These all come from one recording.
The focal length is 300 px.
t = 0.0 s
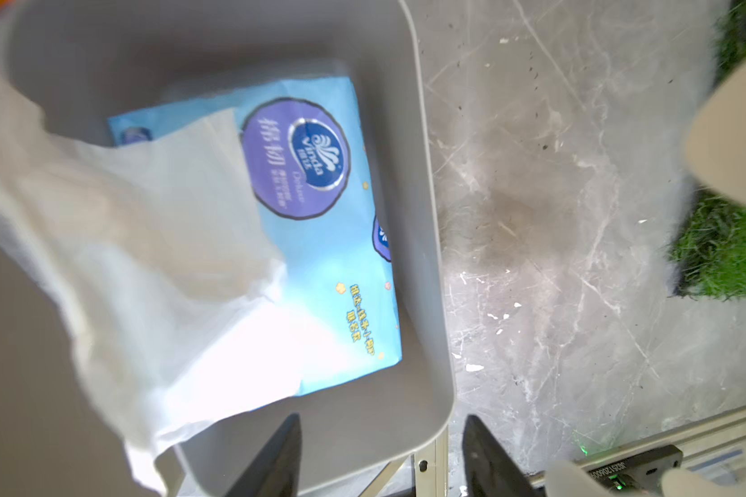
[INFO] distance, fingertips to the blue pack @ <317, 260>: 7.0cm
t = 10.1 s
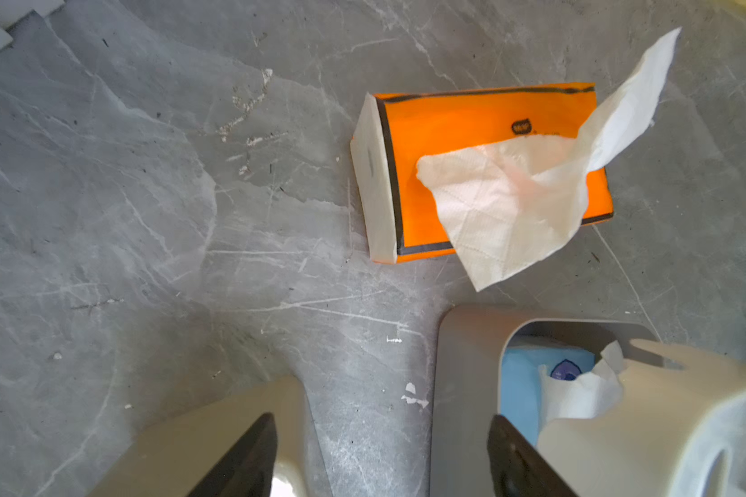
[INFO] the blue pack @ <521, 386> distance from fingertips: 13.9cm
